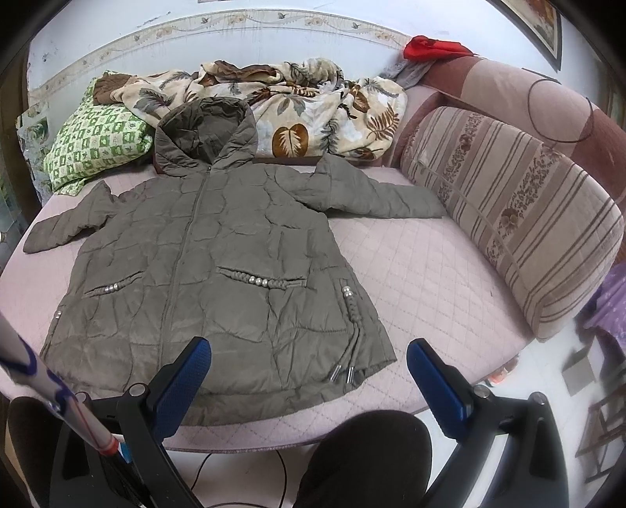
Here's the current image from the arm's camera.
What distance separates the spot at pixel (262,387) from the camera?
Answer: 233 millimetres.
Taking the spot at pixel (366,304) as the closer one, how much farther is the spot at pixel (288,266)?
Answer: 61 millimetres.
Out of the spot at pixel (202,315) and the spot at pixel (175,115), which one is the farther away?
Answer: The spot at pixel (175,115).
What is the distance between the camera and the spot at pixel (308,205)?
Answer: 490 millimetres.
